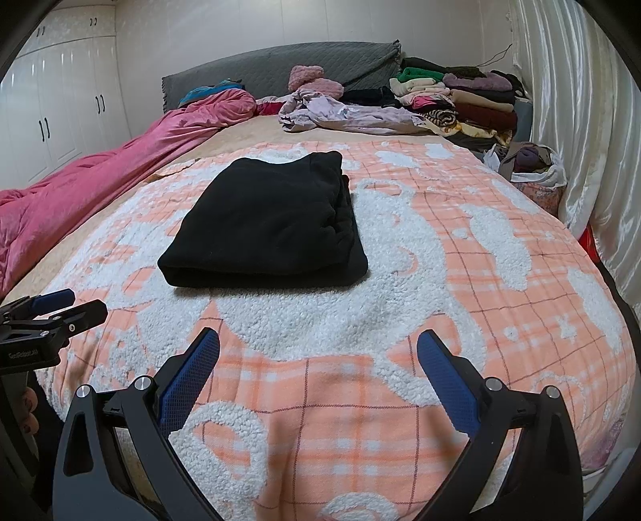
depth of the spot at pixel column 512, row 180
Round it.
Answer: That's 1.00 meters.
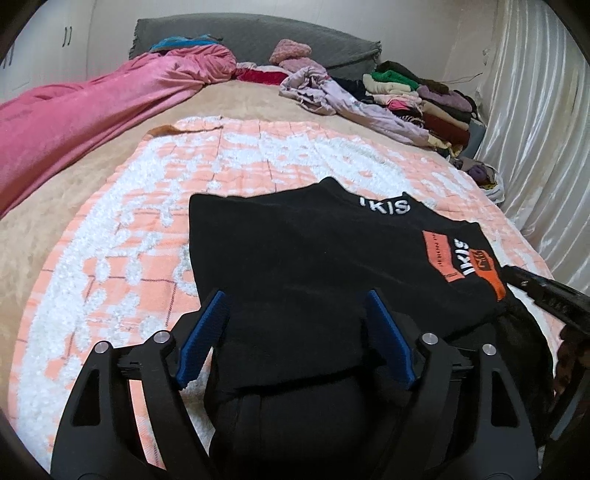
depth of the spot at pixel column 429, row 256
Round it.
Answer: That's 0.22 meters.
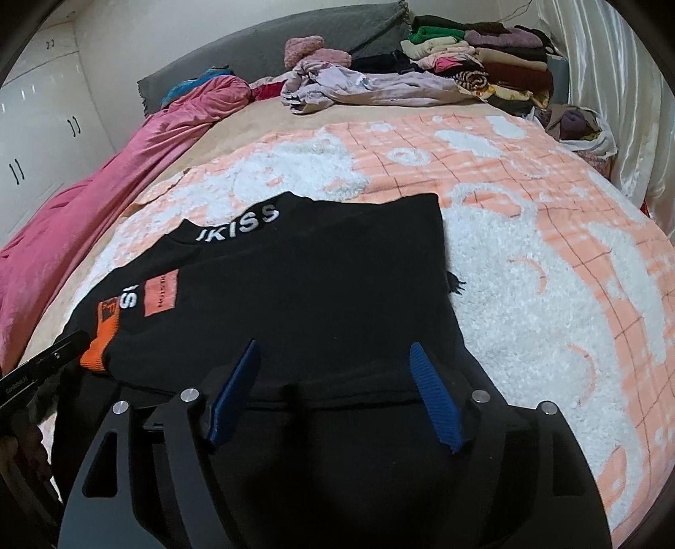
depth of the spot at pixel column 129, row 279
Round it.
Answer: That's 0.22 meters.
